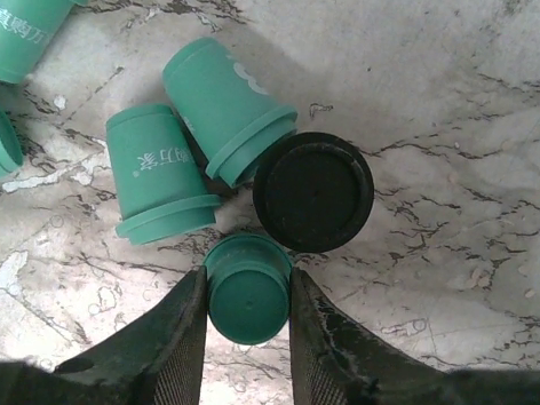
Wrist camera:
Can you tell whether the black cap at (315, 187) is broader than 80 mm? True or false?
False
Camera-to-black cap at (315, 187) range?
131 mm
